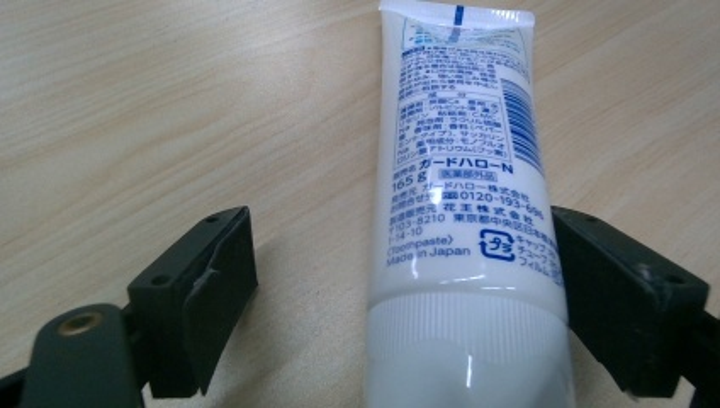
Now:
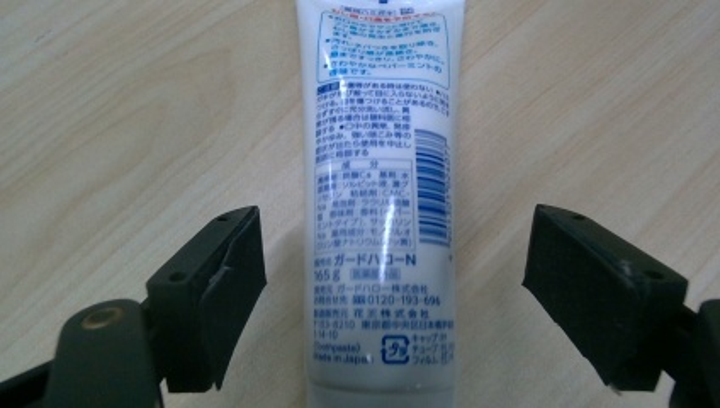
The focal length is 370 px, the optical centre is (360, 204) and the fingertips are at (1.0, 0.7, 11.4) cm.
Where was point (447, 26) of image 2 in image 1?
[520, 32]
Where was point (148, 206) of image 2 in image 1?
[211, 158]
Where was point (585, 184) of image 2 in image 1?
[676, 186]
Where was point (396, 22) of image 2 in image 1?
[471, 32]
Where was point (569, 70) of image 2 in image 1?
[638, 90]
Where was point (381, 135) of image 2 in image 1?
[468, 78]
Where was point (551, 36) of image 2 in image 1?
[615, 64]
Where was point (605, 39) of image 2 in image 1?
[670, 70]
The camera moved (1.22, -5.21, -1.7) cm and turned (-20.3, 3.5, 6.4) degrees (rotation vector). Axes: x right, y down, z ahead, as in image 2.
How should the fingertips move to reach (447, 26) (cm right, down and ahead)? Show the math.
Match in image 1: (520, 32)
Lens distortion: small
Without the rotation = (520, 32) rotated by (20.3, -3.5, -6.4) degrees = (502, -183)
Shift in y = -183 - 26 = -209 px
Pixels from centre = -183 - 204 = -387 px
Depth = (focal length * move down - pixels from centre * move ahead) / shift = (370 * (-5.21) - (-387) * (-1.7)) / (-209) = (-1927.7 - 657.9) / (-209) = -2585.6 / (-209) = 12.4 cm
Right of the camera = (x - centre x) * depth / focal length = (447 - 360) * 12.4 / 370 = 2.9 cm
Down from the camera = (y - centre y) * depth / focal length = (26 - 204) * 12.4 / 370 = -6.0 cm
Offset = (right, down, depth) - fingertips = (2.9, -6.0, 12.4) - (1.0, 0.7, 11.4) = (1.9, -6.7, 1.0) cm
Between the fingers? no
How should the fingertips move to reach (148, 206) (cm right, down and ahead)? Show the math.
Match in image 1: (211, 158)
Lens distortion: small
Without the rotation = (211, 158) rotated by (20.3, -3.5, -6.4) degrees = (153, 31)
Shift in y = 31 - 206 = -175 px
Pixels from centre = 31 - 204 = -173 px
Depth = (focal length * move down - pixels from centre * move ahead) / shift = (370 * (-5.21) - (-173) * (-1.7)) / (-175) = (-1927.7 - 294.1) / (-175) = -2221.8 / (-175) = 12.7 cm
Right of the camera = (x - centre x) * depth / focal length = (148 - 360) * 12.7 / 370 = -7.3 cm
Down from the camera = (y - centre y) * depth / focal length = (206 - 204) * 12.7 / 370 = 0.1 cm
Offset = (right, down, depth) - fingertips = (-7.3, 0.1, 12.7) - (1.0, 0.7, 11.4) = (-8.3, -0.6, 1.3) cm
Between the fingers? no
